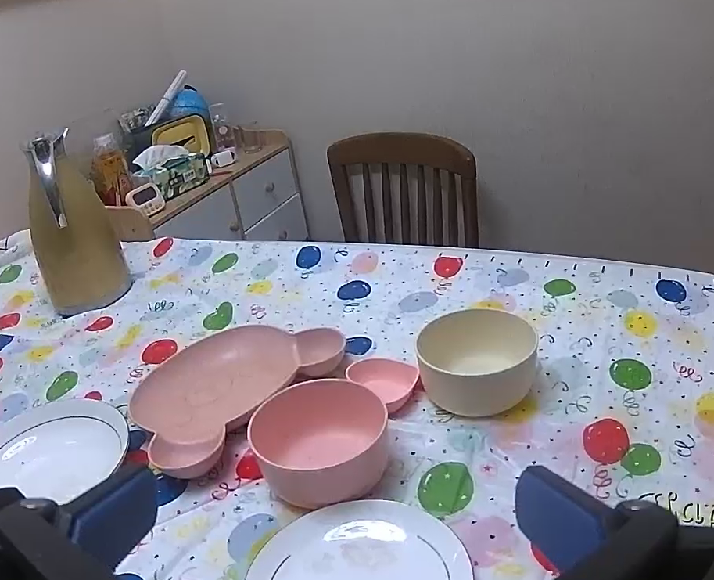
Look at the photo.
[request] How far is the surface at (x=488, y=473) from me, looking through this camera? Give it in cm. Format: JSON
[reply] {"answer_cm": 44.2}
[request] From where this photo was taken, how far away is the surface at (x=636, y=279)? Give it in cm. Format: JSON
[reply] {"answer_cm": 68.3}
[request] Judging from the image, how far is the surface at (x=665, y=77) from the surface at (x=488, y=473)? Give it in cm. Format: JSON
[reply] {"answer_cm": 112.8}
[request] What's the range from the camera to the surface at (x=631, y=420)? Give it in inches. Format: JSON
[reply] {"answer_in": 18.3}
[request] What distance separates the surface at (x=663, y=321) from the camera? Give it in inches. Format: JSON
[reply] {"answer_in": 23.4}
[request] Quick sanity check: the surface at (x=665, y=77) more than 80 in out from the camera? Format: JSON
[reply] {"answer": false}
